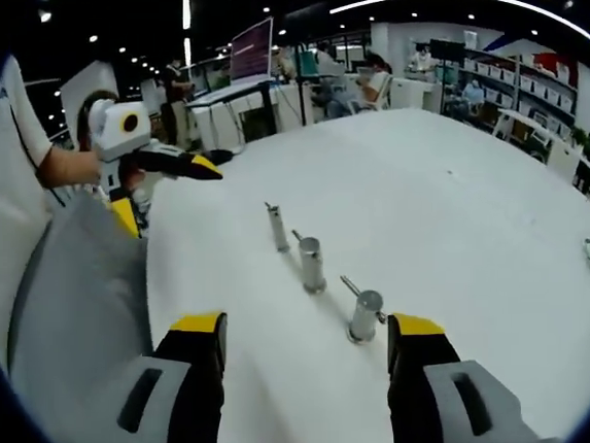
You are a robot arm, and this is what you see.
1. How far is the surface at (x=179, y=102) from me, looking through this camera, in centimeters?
It's 274.7 centimeters away.
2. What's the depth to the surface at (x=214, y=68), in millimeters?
Close to 3884 millimeters.
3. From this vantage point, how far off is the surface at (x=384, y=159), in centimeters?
Close to 43.9 centimeters.
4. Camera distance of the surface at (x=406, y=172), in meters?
Its depth is about 0.388 meters.
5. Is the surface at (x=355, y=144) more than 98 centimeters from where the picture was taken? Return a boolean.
false
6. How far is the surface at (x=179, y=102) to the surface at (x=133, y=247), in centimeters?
roughly 348.6 centimeters
